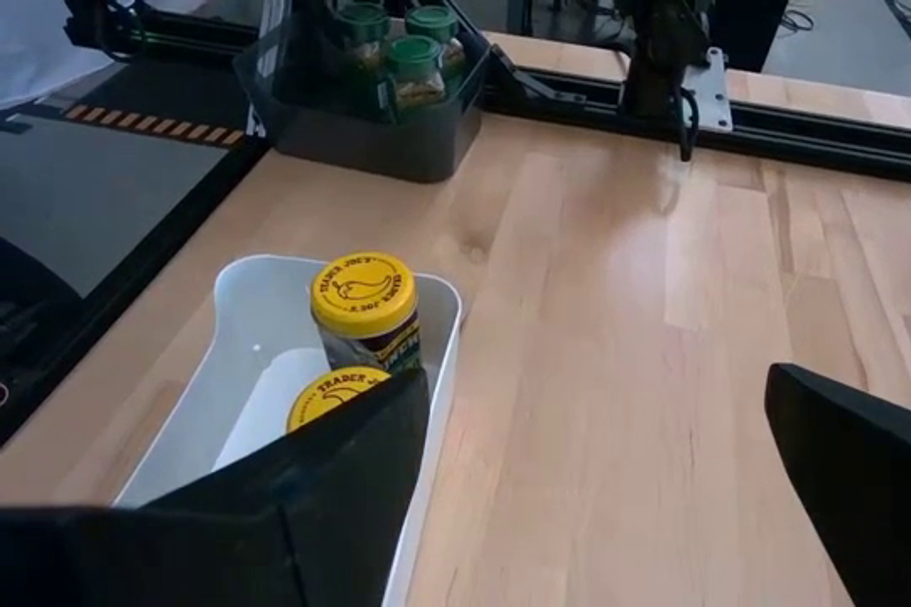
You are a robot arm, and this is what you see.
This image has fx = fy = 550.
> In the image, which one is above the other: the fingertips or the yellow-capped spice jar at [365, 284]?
the yellow-capped spice jar at [365, 284]
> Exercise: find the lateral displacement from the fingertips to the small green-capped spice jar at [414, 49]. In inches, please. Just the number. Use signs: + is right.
-4.2
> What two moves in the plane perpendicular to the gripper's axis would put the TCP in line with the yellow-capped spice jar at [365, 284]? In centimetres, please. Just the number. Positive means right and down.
[-9.2, 2.8]
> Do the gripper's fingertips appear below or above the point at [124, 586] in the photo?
above
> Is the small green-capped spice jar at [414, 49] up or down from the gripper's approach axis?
up
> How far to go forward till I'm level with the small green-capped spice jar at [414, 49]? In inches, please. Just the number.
14.7
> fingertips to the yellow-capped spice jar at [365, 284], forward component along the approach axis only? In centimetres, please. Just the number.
15.1
